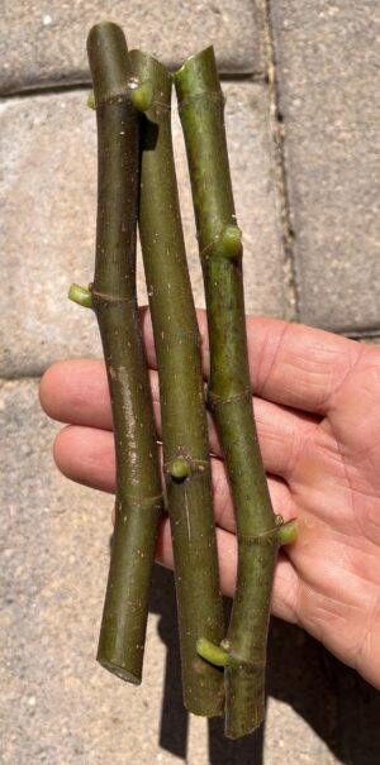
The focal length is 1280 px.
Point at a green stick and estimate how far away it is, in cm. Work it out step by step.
Location: (231, 392)
Edge pixels: (200, 53), (256, 726)
Apparent size = √((256 − 200)² + (726 − 53)²) = 675 px
Physical size ≈ 19.0 cm
Distance = focal length × physical size ÷ apparent size = 1280 × 19.0 ÷ 675 = 36.0 cm
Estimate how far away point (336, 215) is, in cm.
46.5
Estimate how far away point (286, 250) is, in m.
0.466
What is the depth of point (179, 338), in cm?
36.1
